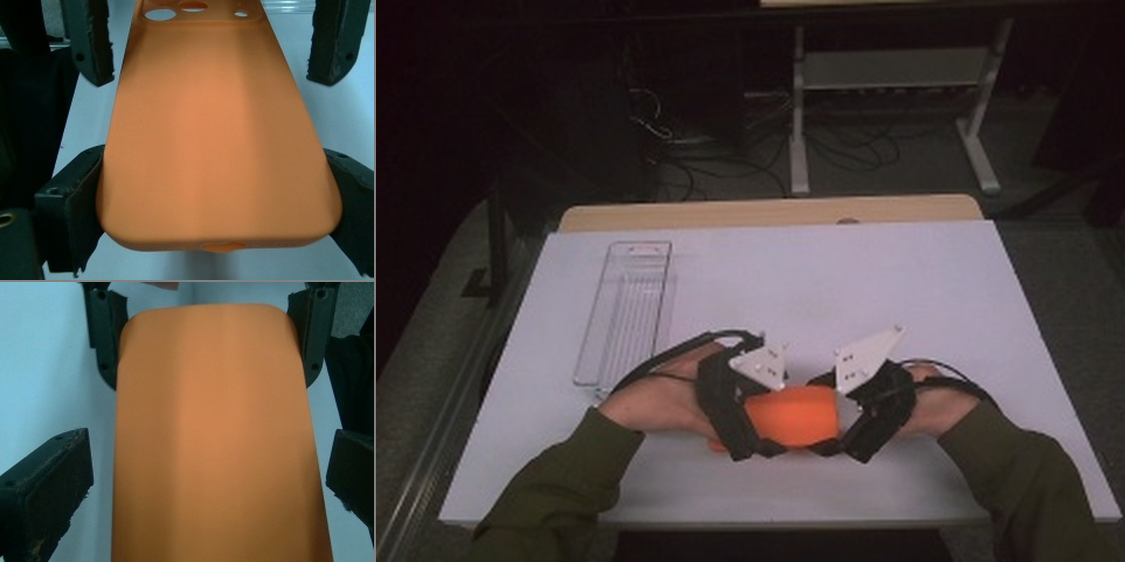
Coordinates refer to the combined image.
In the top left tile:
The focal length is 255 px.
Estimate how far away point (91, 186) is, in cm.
7.1
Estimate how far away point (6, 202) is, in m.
0.233
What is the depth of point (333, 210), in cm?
7.1
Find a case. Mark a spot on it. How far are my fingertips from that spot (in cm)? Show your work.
Where the fingertips would meet: pixel (205, 154), depth ≈ 11.2 cm
Case: pixel (213, 134), depth ≈ 8.6 cm
Ahead = object depth - fingertip depth = 8.6 - 11.2 = -2.6 cm
Right of the fingertips ≈ 0.0 cm
Down from the fingertips ≈ -0.8 cm
Distance = sqrt(ahead^2 + right^2 + down^2) = sqrt((-2.6)^2 + 0.0^2 + (-0.8)^2) = 2.7 cm
